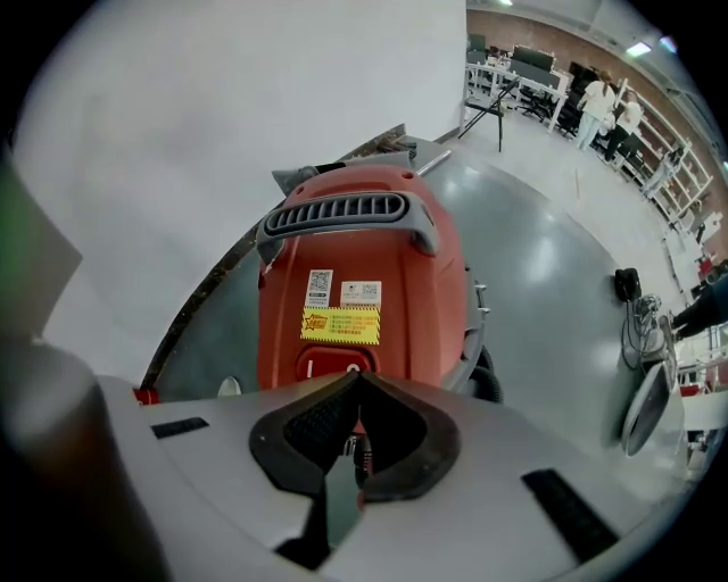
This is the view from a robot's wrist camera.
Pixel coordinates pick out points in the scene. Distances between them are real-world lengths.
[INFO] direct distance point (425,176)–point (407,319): 908 mm.
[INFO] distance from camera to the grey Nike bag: Not in frame.
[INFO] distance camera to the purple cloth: Not in view.
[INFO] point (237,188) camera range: 545 mm.
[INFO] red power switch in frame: Yes.
